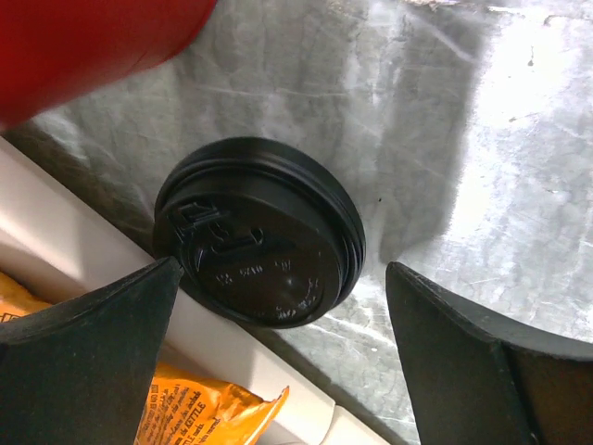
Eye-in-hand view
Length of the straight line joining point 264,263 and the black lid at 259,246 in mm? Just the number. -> 8
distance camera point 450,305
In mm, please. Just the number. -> 96
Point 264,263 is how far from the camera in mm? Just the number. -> 138
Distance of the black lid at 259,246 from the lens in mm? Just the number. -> 134
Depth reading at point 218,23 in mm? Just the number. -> 115
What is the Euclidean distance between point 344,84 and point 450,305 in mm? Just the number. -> 75
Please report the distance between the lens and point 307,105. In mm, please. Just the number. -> 124
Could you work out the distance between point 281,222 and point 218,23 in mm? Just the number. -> 67
